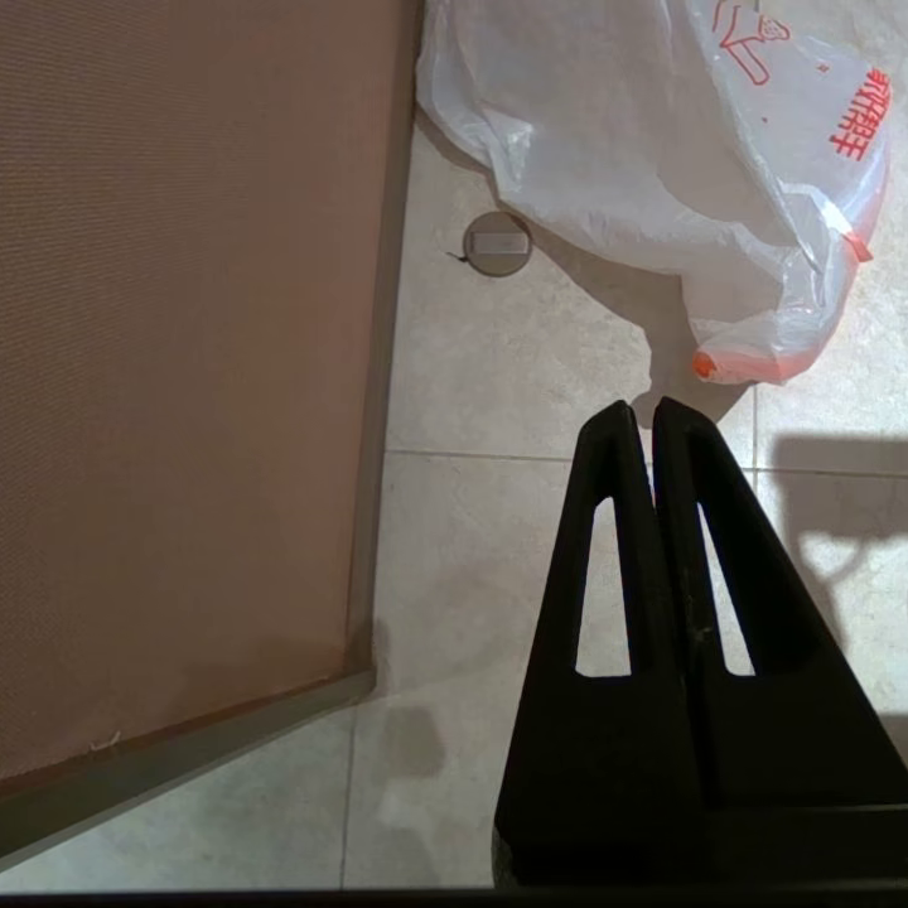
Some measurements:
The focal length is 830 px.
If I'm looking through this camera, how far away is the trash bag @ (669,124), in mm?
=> 562 mm
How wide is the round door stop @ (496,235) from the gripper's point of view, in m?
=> 0.058 m
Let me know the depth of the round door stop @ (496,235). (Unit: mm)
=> 714 mm
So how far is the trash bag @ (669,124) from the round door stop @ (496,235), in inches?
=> 8.0 in
